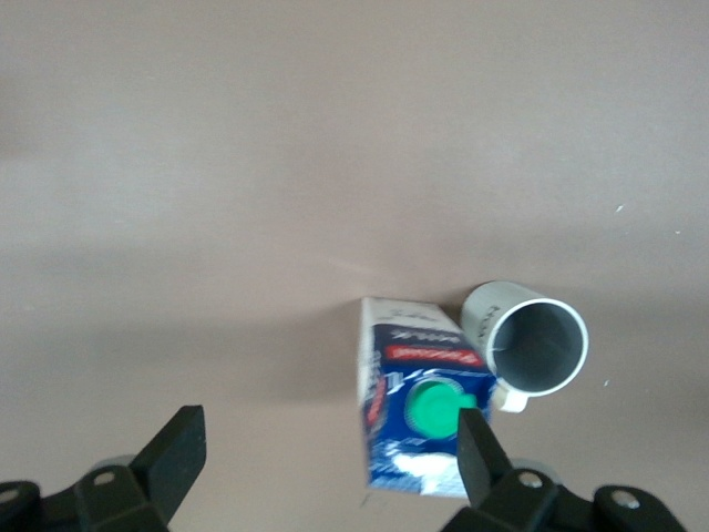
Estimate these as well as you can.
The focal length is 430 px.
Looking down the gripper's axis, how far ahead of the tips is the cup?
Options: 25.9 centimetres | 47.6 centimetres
25.9 centimetres

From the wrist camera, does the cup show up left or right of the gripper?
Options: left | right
right

